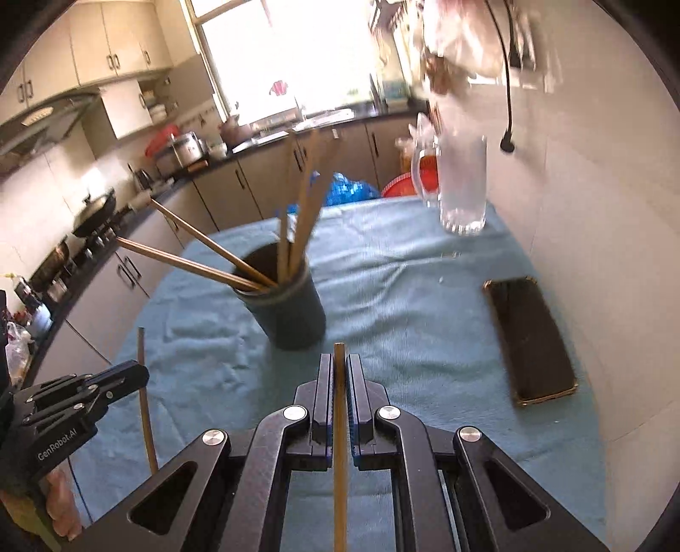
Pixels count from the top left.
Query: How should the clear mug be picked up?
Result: By its handle, gently.
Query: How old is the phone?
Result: Can't tell from the photo.
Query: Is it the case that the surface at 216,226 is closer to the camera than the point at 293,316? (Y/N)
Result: N
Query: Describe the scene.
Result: A kitchen has a table covered in a blue cloth, with a dark cup of sticks, a clear mug and a phone on it. A black gripper holds a thin stick in the foreground, and another gripper is at the left. Behind the table are cabinets, a counter with cookware and a bright window.
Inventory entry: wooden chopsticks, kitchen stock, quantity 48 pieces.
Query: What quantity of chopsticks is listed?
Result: The entry lists 48 pieces.
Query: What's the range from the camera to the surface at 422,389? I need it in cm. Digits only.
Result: 22.6
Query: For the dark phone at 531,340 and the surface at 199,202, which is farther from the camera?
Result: surface at 199,202
